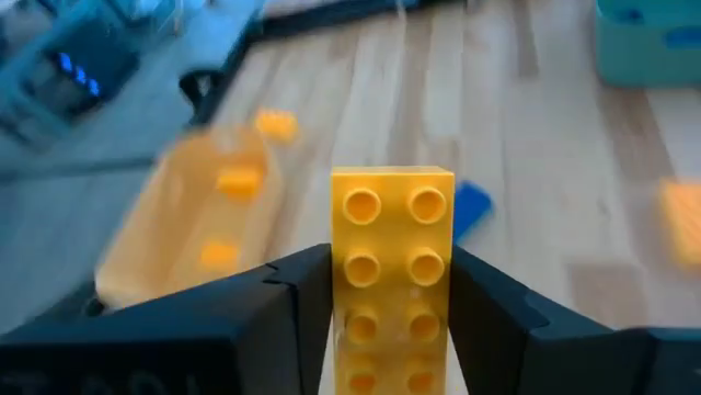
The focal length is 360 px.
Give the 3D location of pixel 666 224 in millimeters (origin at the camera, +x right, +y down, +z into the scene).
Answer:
(244, 18, 274)

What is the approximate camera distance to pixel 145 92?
2738 millimetres

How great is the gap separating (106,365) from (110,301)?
1.262 ft

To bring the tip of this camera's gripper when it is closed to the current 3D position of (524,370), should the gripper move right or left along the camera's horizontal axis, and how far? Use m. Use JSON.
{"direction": "right", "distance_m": 0.017}

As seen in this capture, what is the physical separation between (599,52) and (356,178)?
379 millimetres

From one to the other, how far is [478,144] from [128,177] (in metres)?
2.311

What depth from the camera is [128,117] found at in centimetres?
258.9

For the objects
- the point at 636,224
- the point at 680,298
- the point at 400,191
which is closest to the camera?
the point at 400,191

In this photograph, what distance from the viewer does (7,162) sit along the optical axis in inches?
113.04

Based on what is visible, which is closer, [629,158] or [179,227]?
[629,158]

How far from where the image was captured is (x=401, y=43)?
53.2cm

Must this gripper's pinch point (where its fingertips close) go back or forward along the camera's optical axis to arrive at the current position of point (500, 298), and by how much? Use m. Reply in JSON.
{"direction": "back", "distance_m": 0.040}

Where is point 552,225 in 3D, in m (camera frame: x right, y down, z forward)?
(0.171, 0.021, 0.304)

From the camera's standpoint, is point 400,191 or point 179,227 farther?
point 179,227

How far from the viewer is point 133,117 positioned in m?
2.568

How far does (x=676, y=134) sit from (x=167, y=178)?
1.714 ft

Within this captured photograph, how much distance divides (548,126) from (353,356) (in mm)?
350

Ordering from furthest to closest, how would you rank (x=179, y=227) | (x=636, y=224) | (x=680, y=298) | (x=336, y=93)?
1. (x=336, y=93)
2. (x=179, y=227)
3. (x=636, y=224)
4. (x=680, y=298)

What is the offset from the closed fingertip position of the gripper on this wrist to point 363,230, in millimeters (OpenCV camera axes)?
(-8, -11, -14)

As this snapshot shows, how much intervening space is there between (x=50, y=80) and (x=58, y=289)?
2.042m

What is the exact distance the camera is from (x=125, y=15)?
10.898ft

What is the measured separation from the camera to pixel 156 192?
1.340 feet

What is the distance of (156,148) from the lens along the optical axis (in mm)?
2215

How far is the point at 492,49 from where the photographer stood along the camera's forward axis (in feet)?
1.494

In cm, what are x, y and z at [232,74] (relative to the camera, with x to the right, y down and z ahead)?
(-21.9, -22.8, 63.6)

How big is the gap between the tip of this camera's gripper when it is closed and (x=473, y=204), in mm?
232

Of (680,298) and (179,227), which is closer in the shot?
(680,298)
